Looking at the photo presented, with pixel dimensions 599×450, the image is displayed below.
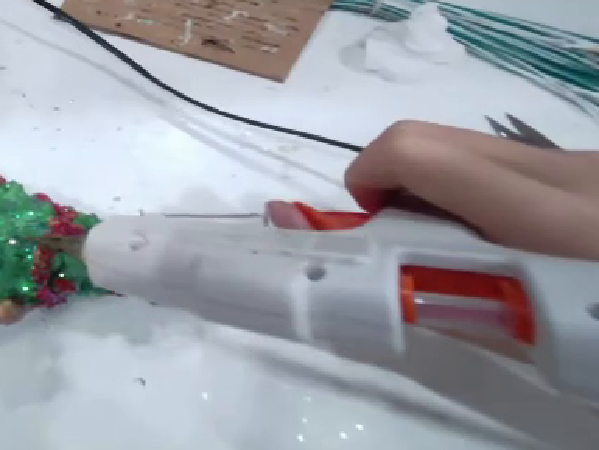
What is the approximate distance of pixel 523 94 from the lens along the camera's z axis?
0.364m

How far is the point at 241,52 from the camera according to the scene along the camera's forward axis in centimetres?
31.2

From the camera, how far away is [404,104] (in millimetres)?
341

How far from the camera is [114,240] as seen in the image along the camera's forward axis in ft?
0.454

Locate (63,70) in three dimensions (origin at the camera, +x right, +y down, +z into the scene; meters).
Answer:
(-0.126, -0.115, 0.267)

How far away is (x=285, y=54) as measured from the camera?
1.055 feet

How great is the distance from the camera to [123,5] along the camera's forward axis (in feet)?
0.968

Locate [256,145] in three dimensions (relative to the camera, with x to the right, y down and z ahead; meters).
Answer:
(-0.016, -0.052, 0.285)

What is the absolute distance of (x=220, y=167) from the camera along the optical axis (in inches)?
10.64

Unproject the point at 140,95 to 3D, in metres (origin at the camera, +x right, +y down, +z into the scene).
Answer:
(-0.079, -0.092, 0.277)

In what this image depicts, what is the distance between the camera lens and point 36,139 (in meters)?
0.240

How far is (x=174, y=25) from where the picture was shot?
0.988 ft
